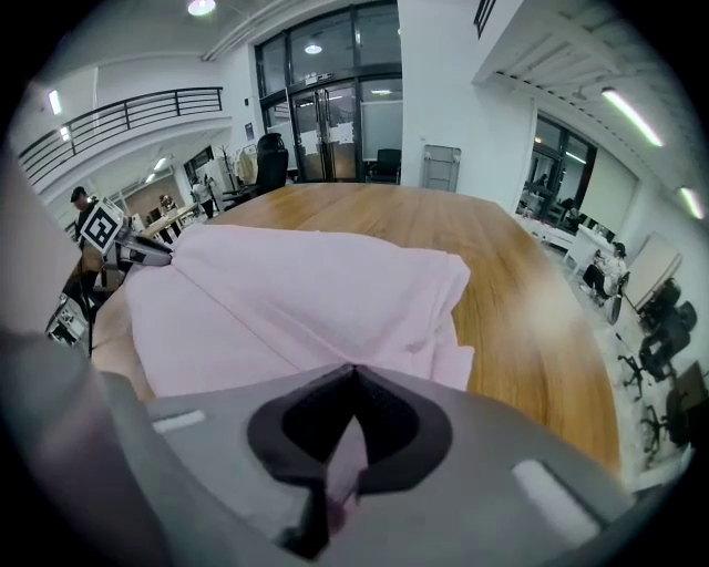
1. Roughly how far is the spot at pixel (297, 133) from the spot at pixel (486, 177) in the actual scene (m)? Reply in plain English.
The distance is about 4.30 metres.
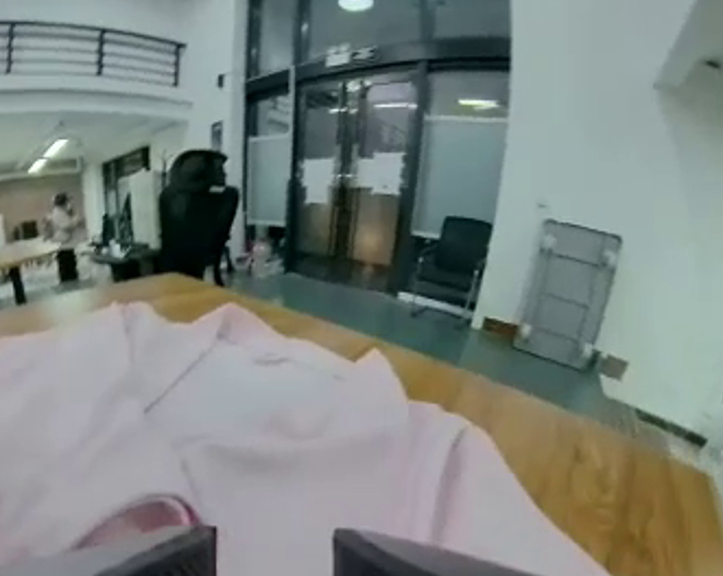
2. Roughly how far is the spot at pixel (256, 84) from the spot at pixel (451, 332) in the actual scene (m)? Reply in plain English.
The distance is about 4.25 metres.
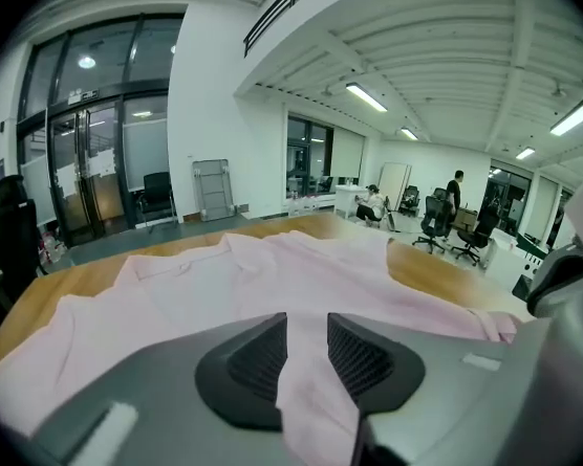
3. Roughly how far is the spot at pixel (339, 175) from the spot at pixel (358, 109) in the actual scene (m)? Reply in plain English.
The distance is about 2.13 metres.
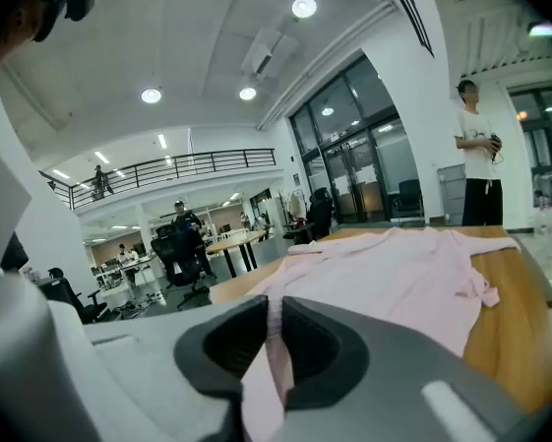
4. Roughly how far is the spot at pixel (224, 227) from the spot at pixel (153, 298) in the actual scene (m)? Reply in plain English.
The distance is about 4.96 metres.
